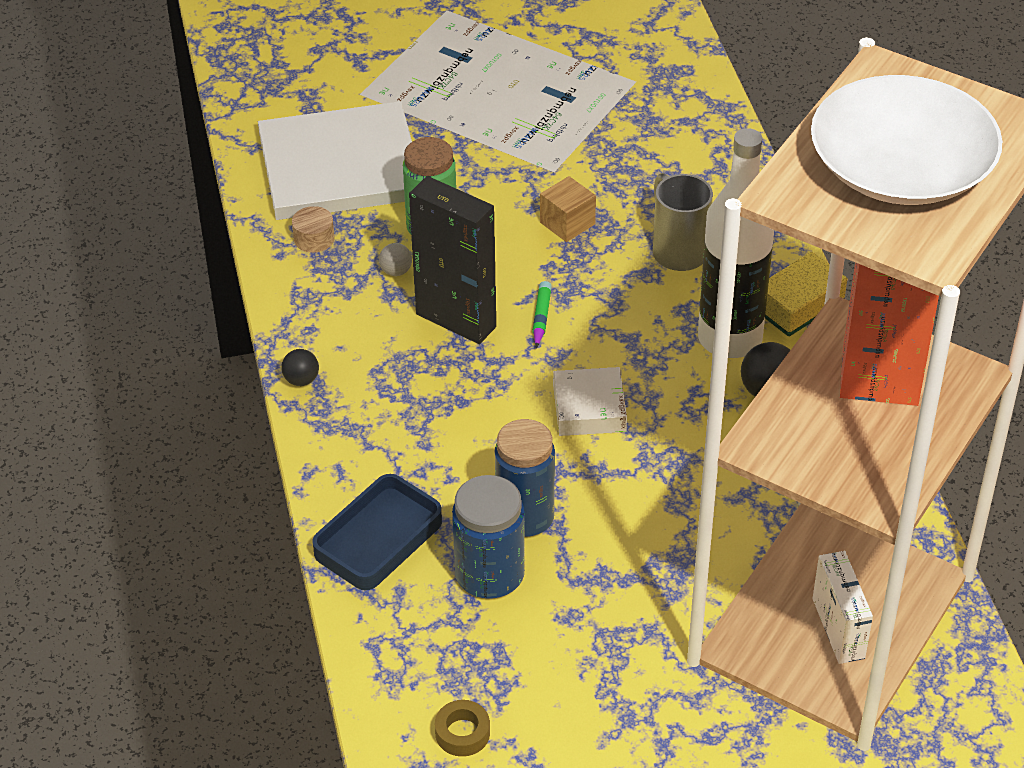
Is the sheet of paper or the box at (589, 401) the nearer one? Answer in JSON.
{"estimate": "box"}

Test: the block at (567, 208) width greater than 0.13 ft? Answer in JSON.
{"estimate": true}

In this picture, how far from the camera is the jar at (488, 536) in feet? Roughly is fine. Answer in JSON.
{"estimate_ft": 7}

